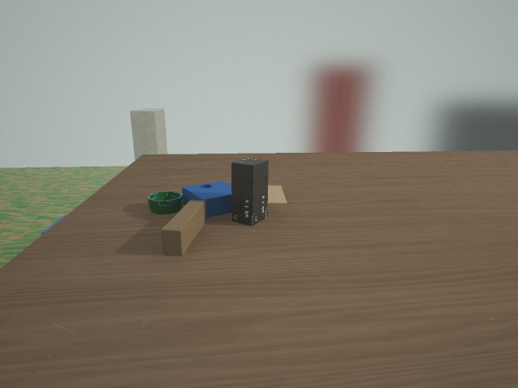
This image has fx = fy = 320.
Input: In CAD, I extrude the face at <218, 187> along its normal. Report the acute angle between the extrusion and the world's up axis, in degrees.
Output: Approx. 0 degrees
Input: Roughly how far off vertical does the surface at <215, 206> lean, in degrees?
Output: Approx. 0 degrees
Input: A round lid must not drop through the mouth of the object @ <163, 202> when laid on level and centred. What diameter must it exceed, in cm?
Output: Approx. 4.6 centimetres
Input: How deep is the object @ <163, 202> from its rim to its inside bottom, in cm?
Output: Approx. 1.9 centimetres
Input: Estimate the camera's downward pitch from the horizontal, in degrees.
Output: Approx. 17 degrees
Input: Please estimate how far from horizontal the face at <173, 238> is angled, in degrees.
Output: Approx. 90 degrees
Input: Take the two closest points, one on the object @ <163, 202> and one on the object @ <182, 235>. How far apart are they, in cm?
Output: Approx. 4.1 centimetres
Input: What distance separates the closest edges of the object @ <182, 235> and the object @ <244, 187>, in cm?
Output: Approx. 3.6 centimetres
